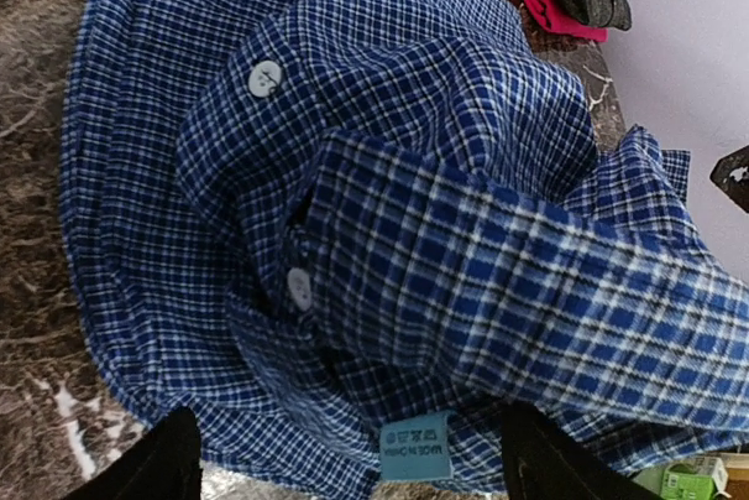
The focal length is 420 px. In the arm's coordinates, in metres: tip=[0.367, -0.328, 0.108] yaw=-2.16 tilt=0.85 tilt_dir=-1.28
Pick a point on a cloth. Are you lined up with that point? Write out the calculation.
Cloth: pixel (486, 261)
Going straight down, the gripper lands at: (236, 376)
Gap right in the image ≈ 0.010 m
Gap up in the image ≈ 0.039 m
Image right, in the arm's axes = (cos(yaw), sin(yaw)) = (cos(-2.16), sin(-2.16)) = (-0.556, -0.831)
Image up, in the arm's axes = (-sin(yaw), cos(yaw)) = (0.831, -0.556)
Move = gap right * image right + gap up * image up = 0.010 * (-0.556, -0.831) + 0.039 * (0.831, -0.556) = (0.027, -0.030) m
Target = tip + move = (0.367, -0.328) + (0.027, -0.030) = (0.394, -0.358) m
Distance to move = sqrt(0.027^2 + (-0.030)^2) = 0.040 m
Lined up (within 0.02 m)? 0.040 >= 0.02, so no
